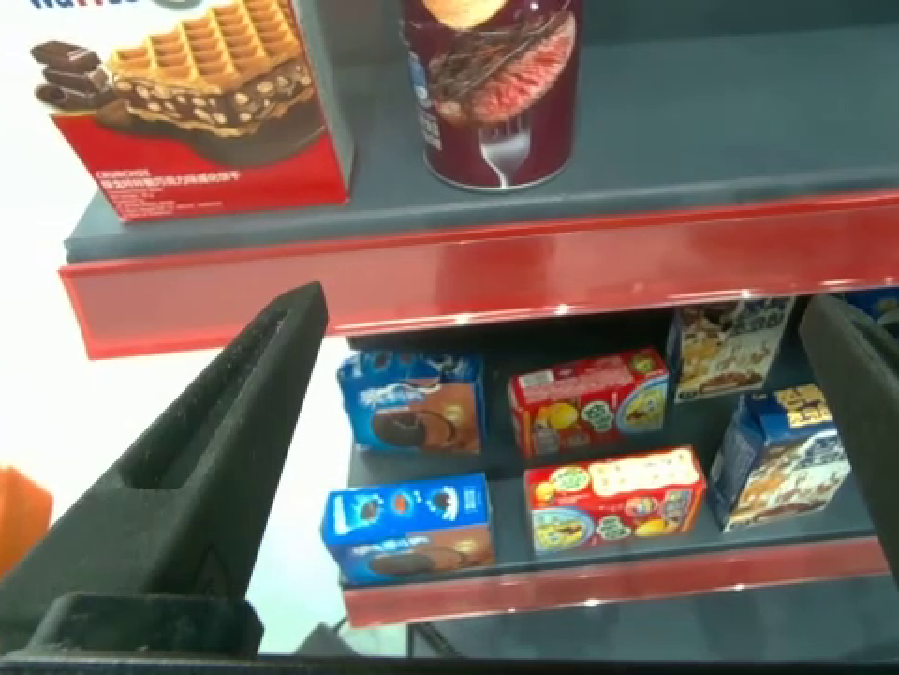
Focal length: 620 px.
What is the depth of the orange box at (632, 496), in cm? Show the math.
True size: about 13.9 cm
Opposite edges: (531, 512), (705, 486)
Size in pixels = sqrt((705 - 531)^2 + (512 - 486)^2) = 176 px
Depth = focal length * true size / size in pixels = 620 * 13.9 / 176 = 49.0 cm
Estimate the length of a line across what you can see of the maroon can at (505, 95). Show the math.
True size: about 5.9 cm
Opposite edges: (416, 95), (575, 95)
Size in pixels = 575 - 416 = 159 px
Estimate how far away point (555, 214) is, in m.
0.242
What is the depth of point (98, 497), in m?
0.076
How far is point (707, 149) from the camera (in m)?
0.258
